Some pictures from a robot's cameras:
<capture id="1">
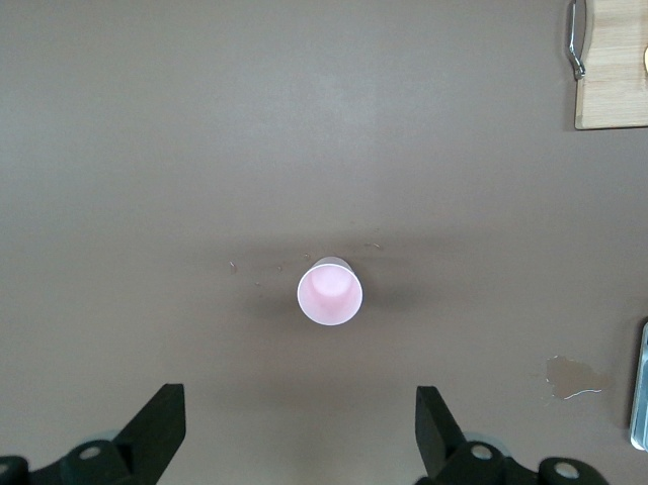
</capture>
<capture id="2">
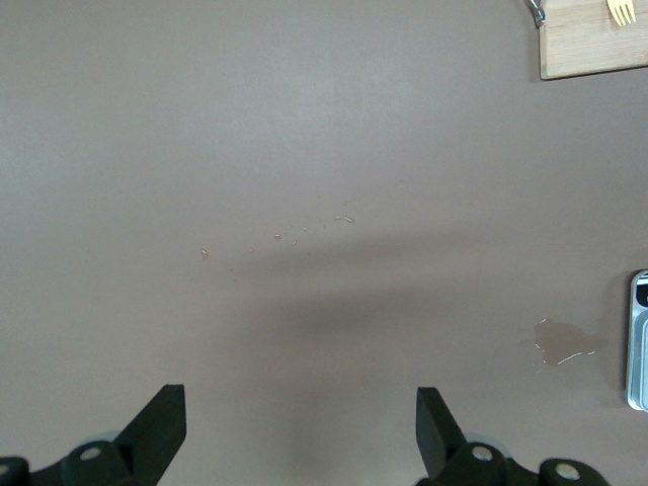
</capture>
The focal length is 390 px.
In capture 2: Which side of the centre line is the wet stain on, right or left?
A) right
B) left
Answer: A
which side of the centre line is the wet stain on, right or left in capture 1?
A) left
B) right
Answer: B
